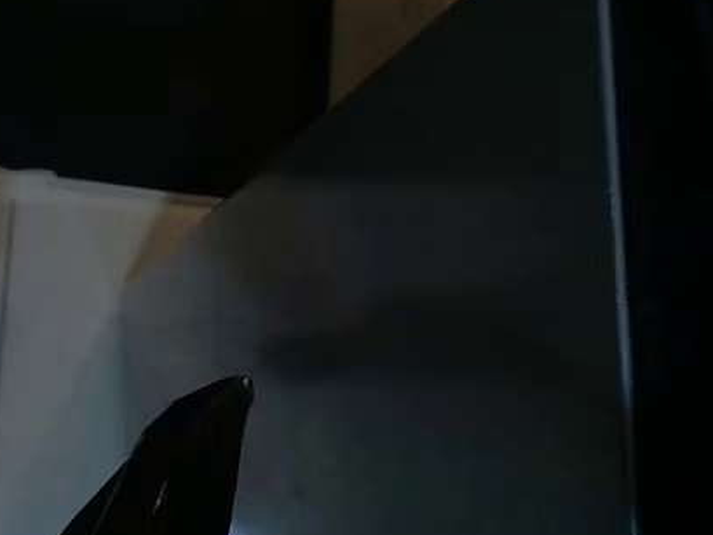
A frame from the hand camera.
How far does the spot at (290,58) lie from the point of view of this shot? Tell me briefly.
Roughly 85.3 centimeters from the viewpoint.

When you look at this photo, can you tell me which of the two, the spot at (93,338) or the spot at (623,79), is positioned farther away from the camera that took it? Answer in a sentence.
The spot at (93,338) sits farther back.

depth from camera for the spot at (0,206)
Tell me briefly.
Roughly 72.6 centimeters.

How far does the camera sit from the spot at (86,513)? Tell me briefly.
Depth: 7.9 centimeters.

From where this photo was taken, how far away is the spot at (630,199)? Tell me briefly.
About 11.7 centimeters.

